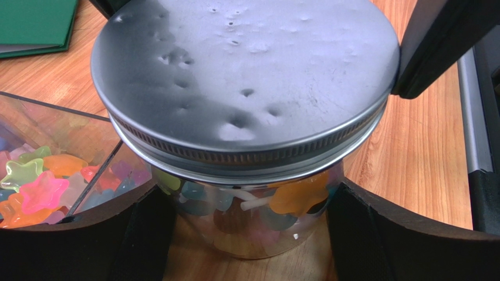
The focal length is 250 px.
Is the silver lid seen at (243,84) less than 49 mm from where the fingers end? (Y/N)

N.

